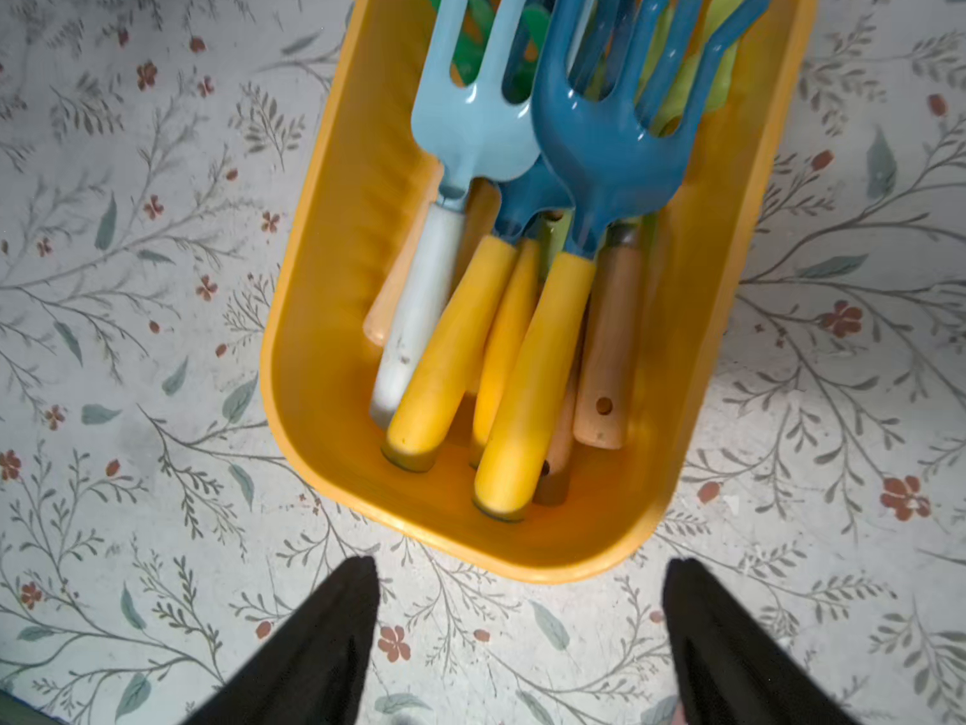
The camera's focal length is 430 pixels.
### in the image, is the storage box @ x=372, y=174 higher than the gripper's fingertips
yes

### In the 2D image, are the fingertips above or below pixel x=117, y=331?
below

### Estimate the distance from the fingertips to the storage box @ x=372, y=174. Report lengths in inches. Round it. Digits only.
7

